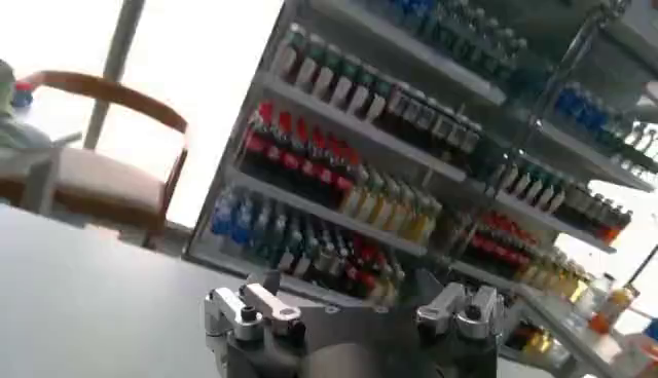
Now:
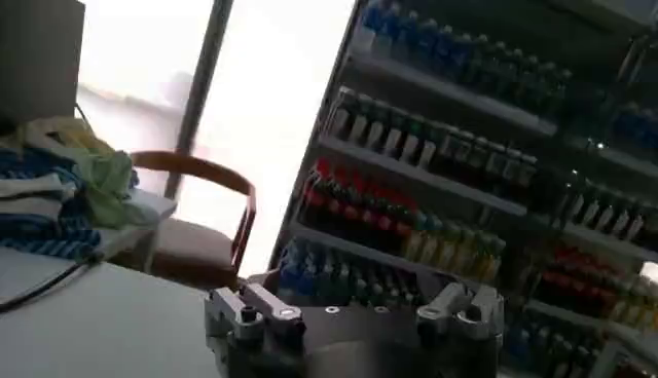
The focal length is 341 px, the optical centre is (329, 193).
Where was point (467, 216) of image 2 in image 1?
[407, 176]
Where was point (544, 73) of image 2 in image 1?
[501, 39]
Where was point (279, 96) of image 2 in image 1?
[226, 27]
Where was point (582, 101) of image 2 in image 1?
[532, 73]
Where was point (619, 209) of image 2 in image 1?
[547, 183]
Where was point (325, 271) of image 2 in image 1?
[260, 221]
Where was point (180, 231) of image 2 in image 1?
[100, 167]
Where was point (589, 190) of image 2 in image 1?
[524, 163]
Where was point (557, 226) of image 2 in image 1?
[491, 194]
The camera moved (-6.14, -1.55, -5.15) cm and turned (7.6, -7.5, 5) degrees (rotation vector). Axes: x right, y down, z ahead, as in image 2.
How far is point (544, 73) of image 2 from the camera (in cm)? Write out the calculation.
In image 1: (501, 39)
Lens distortion: small
Without the rotation = (501, 39) rotated by (-7.6, 7.5, -5) degrees = (537, 65)
Shift in y = 65 - 73 = -8 px, too small to triangulate
Depth by eye ≈ 133.5 cm
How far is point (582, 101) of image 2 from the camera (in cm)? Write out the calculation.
In image 1: (532, 73)
Lens distortion: small
Without the rotation = (532, 73) rotated by (-7.6, 7.5, -5) degrees = (577, 94)
Shift in y = 94 - 101 = -7 px, too small to triangulate
Depth by eye ≈ 131.9 cm
